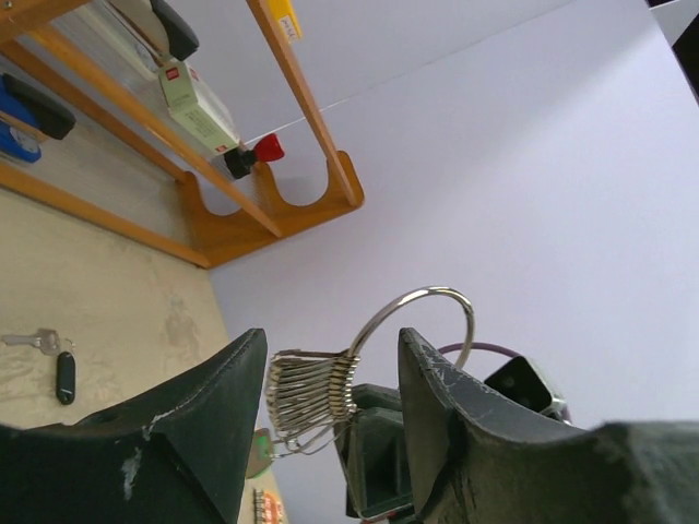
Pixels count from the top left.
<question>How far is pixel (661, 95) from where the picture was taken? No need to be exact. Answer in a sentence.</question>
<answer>Measured from the camera, pixel (661, 95) is 0.74 meters away.</answer>
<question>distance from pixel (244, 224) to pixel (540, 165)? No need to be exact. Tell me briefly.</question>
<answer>Straight-line distance, pixel (244, 224) to pixel (540, 165): 0.53 meters.</answer>
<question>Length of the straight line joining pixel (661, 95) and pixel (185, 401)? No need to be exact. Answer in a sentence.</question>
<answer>The distance from pixel (661, 95) to pixel (185, 401) is 0.93 meters.</answer>
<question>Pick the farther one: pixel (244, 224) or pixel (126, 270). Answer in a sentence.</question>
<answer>Given pixel (244, 224) and pixel (126, 270), the farther one from the lens is pixel (244, 224).</answer>
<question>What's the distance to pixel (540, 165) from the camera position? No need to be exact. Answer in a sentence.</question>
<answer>Measured from the camera, pixel (540, 165) is 0.75 meters away.</answer>
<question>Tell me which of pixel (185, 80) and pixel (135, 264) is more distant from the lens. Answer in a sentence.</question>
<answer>Between pixel (135, 264) and pixel (185, 80), the one that lies farther from the camera is pixel (135, 264).</answer>
